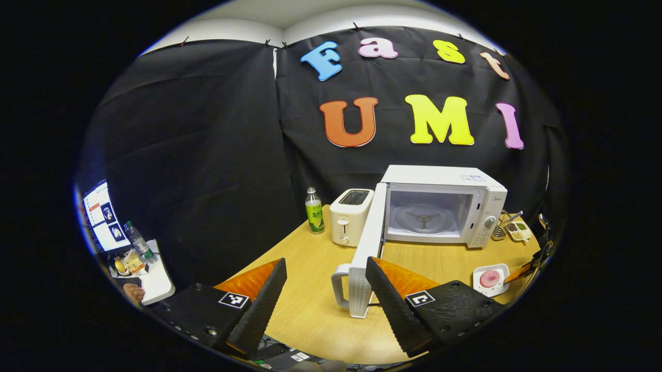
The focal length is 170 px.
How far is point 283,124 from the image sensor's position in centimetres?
82.0

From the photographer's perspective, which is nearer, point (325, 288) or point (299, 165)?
point (325, 288)

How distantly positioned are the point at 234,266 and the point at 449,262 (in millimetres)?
997

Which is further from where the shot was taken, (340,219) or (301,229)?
(301,229)

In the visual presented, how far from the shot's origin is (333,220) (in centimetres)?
50.5

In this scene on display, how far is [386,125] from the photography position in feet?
2.359

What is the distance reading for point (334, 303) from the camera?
0.304 meters

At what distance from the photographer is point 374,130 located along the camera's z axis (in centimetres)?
74.2

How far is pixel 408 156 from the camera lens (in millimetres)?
729

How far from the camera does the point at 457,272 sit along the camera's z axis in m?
0.300

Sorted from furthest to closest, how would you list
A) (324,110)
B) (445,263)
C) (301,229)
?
1. (324,110)
2. (301,229)
3. (445,263)

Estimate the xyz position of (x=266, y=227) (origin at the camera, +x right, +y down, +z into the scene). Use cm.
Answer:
(-35.8, 24.7, 84.8)

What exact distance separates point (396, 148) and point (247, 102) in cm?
79.4

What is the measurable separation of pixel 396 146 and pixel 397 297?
781 mm

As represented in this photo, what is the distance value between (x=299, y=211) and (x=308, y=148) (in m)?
0.437

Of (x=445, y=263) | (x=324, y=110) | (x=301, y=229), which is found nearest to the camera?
(x=445, y=263)

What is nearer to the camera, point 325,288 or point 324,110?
point 325,288

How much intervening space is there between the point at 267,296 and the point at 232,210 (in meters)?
0.762

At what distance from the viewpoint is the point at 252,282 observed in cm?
8.9

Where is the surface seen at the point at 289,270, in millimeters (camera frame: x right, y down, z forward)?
(-123, 279, 428)

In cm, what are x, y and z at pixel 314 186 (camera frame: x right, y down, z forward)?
(-9.2, -1.5, 93.1)

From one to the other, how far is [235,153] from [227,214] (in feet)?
1.115

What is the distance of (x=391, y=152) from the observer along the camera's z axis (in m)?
0.750
